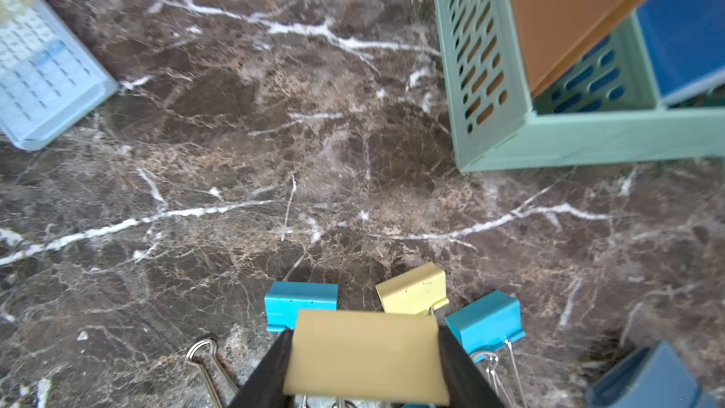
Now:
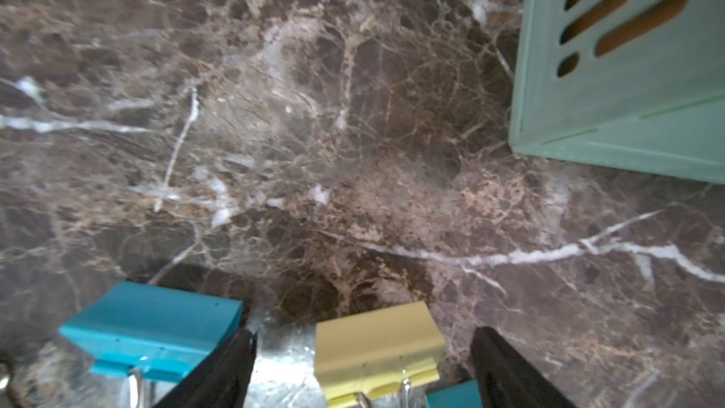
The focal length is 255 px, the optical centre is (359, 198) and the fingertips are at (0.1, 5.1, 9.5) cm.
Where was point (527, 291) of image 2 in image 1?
[488, 246]
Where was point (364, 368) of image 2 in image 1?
[407, 292]
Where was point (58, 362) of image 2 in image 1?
[241, 334]
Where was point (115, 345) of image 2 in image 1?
[290, 304]
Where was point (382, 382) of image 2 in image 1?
[420, 309]
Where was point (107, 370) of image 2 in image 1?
[276, 328]
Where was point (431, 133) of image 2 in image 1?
[415, 172]
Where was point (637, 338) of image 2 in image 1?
[561, 261]
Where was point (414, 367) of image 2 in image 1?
[434, 295]
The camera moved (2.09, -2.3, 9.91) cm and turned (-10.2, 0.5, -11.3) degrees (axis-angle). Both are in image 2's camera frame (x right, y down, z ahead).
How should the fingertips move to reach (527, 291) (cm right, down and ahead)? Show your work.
Match in image 1: (488, 246)
Lens distortion: small
Corrected for the turn = (488, 246) rotated by (10.2, -0.5, 11.3) degrees = (475, 224)
Disparity in y = 224 - 291 = -67 px
Pixels from centre = 224 - 198 = 26 px
Depth = (focal length * move down - pixels from centre * move ahead) / disparity = (255 * (-2.3) - 26 * 9.91) / (-67) = (-586.5 - 257.66) / (-67) = -844.16 / (-67) = 12.6 cm
Right of the camera ~ 8.3 cm
Down from the camera ~ 4.3 cm
From the fingertips = (right, down, depth) - fingertips = (8.3, 4.3, 12.6) - (0.1, 5.1, 9.5) = (8.2, -0.8, 3.1) cm
Would closing now pinch that exact spot? no
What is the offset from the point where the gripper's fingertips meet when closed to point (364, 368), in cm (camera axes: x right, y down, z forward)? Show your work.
Match in image 1: (407, 292)
Lens distortion: small
Corrected for the turn = (407, 292) rotated by (10.2, -0.5, 11.3) degrees = (388, 250)
Disparity in y = 250 - 368 = -118 px
Pixels from centre = 250 - 198 = 52 px
Depth = (focal length * move down - pixels from centre * move ahead) / disparity = (255 * (-2.3) - 52 * 9.91) / (-118) = (-586.5 - 515.32) / (-118) = -1101.82 / (-118) = 9.3 cm
Right of the camera ~ 0.2 cm
Down from the camera ~ 5.8 cm
From the fingertips = (right, down, depth) - fingertips = (0.2, 5.8, 9.3) - (0.1, 5.1, 9.5) = (0.1, 0.7, -0.2) cm
Would closing now pinch that exact spot? yes
